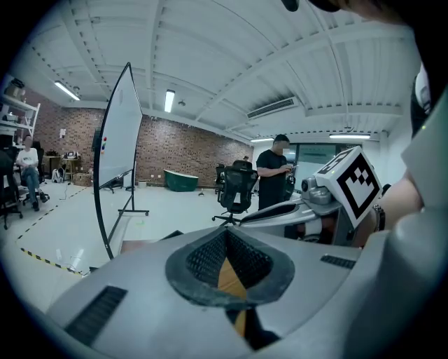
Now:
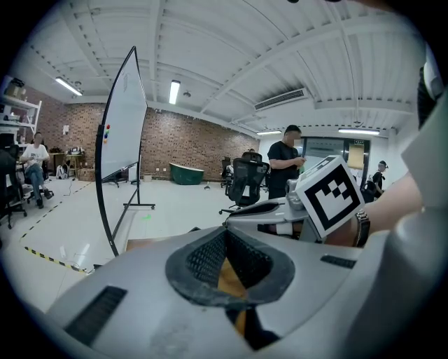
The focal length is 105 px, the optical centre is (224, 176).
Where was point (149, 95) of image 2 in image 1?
[145, 103]
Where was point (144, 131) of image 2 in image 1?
[140, 138]
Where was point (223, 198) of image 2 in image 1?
[216, 204]
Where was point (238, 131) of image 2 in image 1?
[232, 138]
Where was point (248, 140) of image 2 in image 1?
[242, 147]
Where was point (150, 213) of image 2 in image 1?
[144, 219]
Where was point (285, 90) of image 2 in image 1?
[277, 99]
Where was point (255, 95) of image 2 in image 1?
[247, 104]
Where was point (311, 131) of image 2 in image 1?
[303, 137]
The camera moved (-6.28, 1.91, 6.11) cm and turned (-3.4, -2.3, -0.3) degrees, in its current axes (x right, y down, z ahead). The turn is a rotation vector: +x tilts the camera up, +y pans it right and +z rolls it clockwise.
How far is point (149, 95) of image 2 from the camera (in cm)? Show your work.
In image 1: (145, 103)
Lens distortion: too large to triangulate
Estimated depth ~ 258.8 cm
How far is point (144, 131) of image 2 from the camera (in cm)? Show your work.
In image 1: (140, 138)
Lens distortion: too large to triangulate
Estimated depth ~ 290.0 cm
